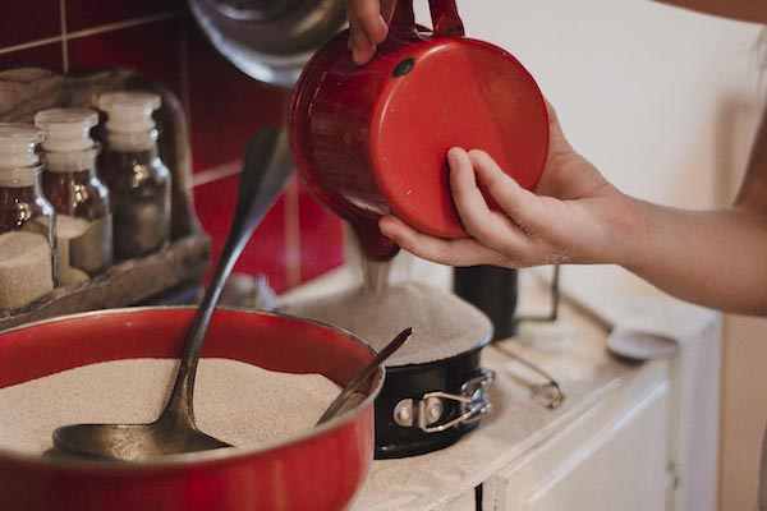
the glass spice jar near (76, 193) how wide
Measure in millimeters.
Maybe 39 mm.
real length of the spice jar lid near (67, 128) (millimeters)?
39 mm.
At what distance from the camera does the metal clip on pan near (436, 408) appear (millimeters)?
Its depth is about 1093 mm.
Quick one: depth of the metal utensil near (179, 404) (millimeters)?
966 mm.
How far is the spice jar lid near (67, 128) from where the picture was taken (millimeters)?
Somewhere near 1067 mm.
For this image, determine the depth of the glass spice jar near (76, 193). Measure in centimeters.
Somewhere near 108.7 cm.
